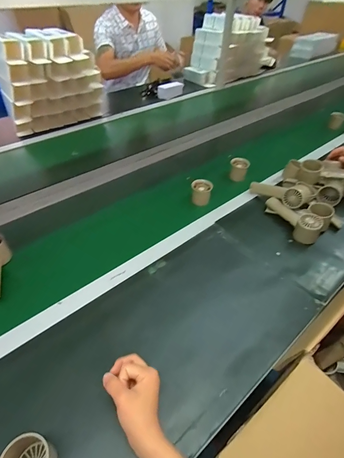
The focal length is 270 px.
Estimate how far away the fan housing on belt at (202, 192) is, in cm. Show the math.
Opposite edges: (201, 179), (201, 206)
Real span ≈ 7.7 cm
Span in pixels = 206 - 179 = 27 px
Distance = focal length · real span / span in pixels = 270 · 7.7 / 27 = 77.0 cm
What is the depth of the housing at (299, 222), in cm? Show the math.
Opposite edges: (265, 205), (322, 228)
Real span ≈ 15.9 cm
Span in pixels = √((322 - 265)² + (228 - 205)²) = 61 px
Distance = focal length · real span / span in pixels = 270 · 15.9 / 61 = 70.4 cm
